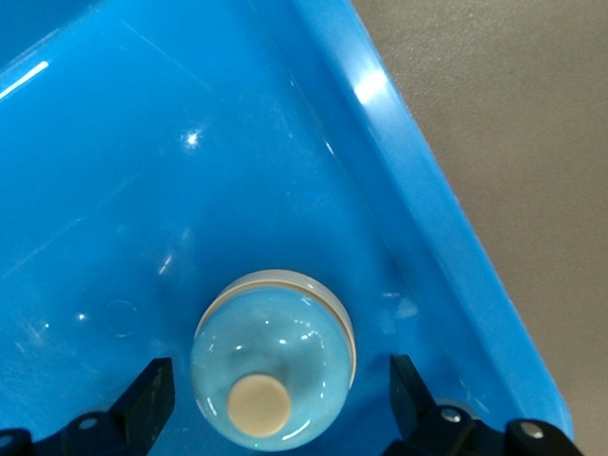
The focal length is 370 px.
The point at x=219, y=194 sits 15 cm from the camera.
Given the point at x=281, y=193 and the light-blue bell at pixel x=274, y=370, the farther one from the lens is the point at x=281, y=193.
The distance between the lens and the point at x=511, y=69 is 14 cm.
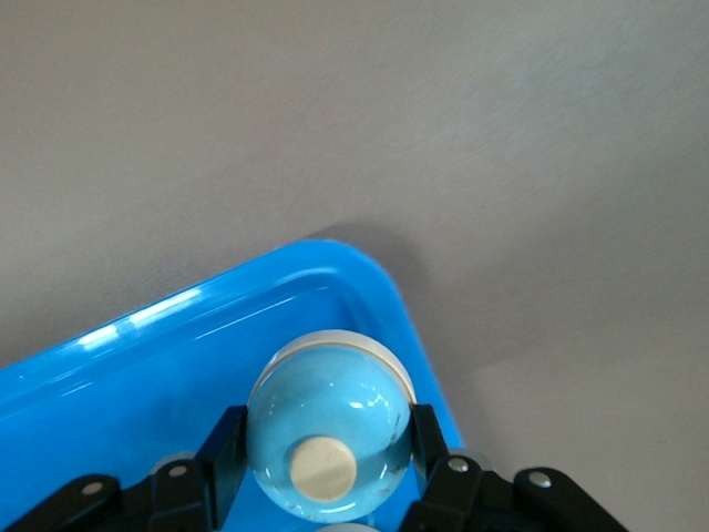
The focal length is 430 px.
The tray at pixel x=143, y=345 sits 19 cm from the camera.
Given the blue bell at pixel x=327, y=426 and the point at x=62, y=151, the farther one from the lens is the point at x=62, y=151.
The distance between the lens and the point at x=311, y=247 is 17 cm.
